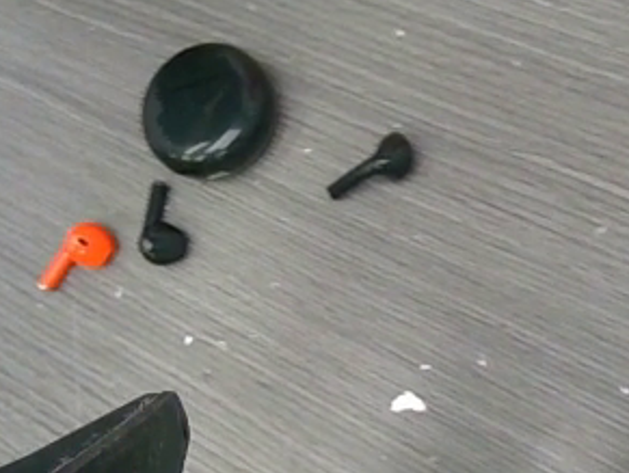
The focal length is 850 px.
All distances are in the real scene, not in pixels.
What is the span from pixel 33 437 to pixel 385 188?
0.154 m

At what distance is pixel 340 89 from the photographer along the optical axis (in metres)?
0.308

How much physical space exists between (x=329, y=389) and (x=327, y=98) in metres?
0.104

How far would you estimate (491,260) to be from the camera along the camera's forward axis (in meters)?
0.269

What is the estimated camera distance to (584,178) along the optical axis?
10.45 inches

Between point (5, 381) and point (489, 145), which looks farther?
point (5, 381)

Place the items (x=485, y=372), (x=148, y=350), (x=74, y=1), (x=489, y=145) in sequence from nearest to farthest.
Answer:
(x=485, y=372) < (x=489, y=145) < (x=148, y=350) < (x=74, y=1)

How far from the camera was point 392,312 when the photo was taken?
27.7 centimetres

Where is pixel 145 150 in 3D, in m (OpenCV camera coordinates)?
(-0.061, -0.031, 0.331)

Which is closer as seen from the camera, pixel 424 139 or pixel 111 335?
pixel 424 139

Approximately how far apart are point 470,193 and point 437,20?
0.066 metres

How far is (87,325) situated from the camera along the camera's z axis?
318mm

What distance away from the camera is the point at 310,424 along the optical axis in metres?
0.276

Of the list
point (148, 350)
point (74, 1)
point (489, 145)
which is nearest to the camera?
point (489, 145)

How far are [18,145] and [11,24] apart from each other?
0.181 ft

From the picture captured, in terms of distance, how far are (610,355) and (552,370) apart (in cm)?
1.8

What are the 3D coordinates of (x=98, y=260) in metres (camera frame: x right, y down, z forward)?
(-0.076, 0.009, 0.318)

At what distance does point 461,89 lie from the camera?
0.291m

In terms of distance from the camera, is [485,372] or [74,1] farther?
[74,1]

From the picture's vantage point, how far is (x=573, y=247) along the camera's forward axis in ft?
0.854

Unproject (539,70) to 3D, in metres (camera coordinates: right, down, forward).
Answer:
(0.075, -0.056, 0.282)

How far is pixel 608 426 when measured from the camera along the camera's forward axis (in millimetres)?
240

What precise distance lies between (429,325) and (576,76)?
0.095 meters
